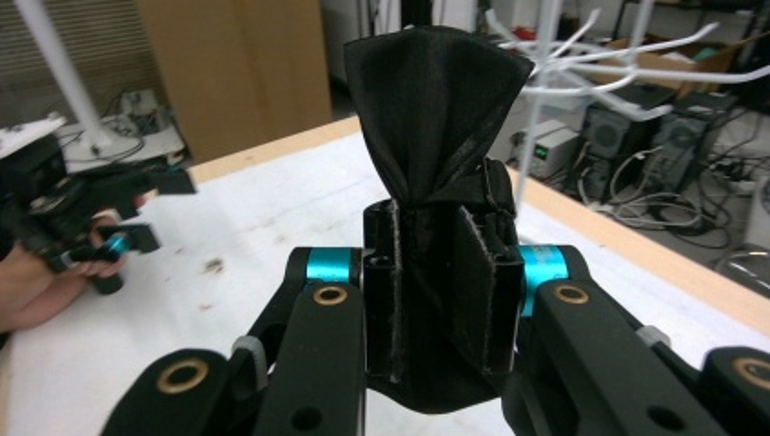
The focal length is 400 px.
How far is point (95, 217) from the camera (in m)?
0.322
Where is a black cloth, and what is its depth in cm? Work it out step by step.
Pixel: (434, 80)
Opposite edges: (438, 28), (438, 411)
Size in pixels = 411 - 28 = 383 px
Physical size: about 9.1 cm
Depth = focal length * physical size / size in pixels = 400 * 9.1 / 383 = 9.5 cm
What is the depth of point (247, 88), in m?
1.872
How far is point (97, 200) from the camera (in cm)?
33.9
